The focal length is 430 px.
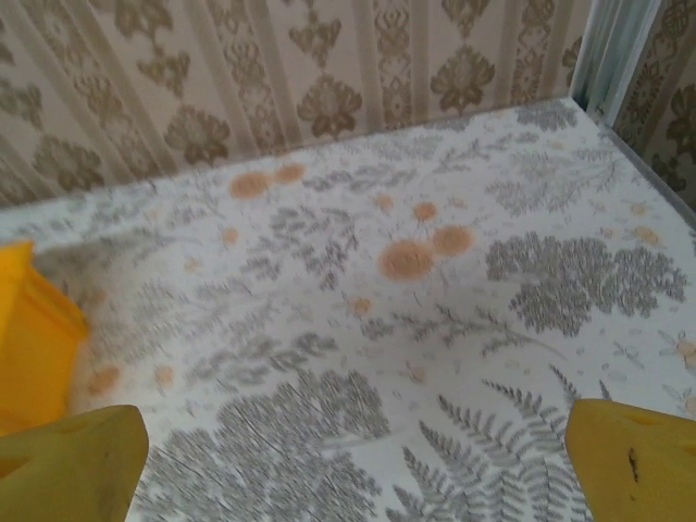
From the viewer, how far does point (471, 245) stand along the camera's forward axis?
33.3 cm

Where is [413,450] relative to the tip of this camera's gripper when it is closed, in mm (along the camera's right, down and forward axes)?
(35, 74, 150)

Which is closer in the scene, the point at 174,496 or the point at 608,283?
the point at 174,496

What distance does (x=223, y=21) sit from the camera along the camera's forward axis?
361mm

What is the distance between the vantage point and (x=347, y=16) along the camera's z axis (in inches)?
14.72

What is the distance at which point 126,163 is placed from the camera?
45.1 cm

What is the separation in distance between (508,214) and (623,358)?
13.8 centimetres

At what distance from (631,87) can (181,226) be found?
1.524 ft

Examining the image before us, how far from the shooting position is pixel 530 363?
26.7 centimetres

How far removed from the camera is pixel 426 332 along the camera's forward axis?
0.953 ft

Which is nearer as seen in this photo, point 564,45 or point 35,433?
point 35,433

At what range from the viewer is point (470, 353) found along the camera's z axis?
27.6 cm

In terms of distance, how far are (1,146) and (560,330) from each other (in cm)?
52.8

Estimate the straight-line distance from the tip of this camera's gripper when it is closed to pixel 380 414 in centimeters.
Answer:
17.7

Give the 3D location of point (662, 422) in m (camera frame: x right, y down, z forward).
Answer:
(0.057, 0.030, 0.077)

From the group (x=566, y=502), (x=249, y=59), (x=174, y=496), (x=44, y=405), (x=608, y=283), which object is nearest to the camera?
(x=566, y=502)

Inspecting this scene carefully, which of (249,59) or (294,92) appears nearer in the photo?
(249,59)

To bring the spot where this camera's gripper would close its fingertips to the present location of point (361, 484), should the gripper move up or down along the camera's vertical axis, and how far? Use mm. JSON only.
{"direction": "down", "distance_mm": 89}

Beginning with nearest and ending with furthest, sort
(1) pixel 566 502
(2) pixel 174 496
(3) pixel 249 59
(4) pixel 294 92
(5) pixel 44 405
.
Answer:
(1) pixel 566 502
(2) pixel 174 496
(5) pixel 44 405
(3) pixel 249 59
(4) pixel 294 92

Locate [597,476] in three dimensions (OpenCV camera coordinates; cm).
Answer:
(4.9, 4.3, 8.4)

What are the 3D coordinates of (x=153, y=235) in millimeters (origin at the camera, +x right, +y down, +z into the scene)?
(-181, -23, 389)

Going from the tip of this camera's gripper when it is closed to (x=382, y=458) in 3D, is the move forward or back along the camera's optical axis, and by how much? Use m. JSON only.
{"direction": "forward", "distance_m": 0.150}

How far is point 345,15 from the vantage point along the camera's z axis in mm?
373

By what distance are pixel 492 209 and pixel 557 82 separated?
20.8 centimetres

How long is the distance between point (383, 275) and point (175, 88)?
26.9 centimetres

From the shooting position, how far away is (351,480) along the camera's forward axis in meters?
0.24

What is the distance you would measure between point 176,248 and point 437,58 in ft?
1.01
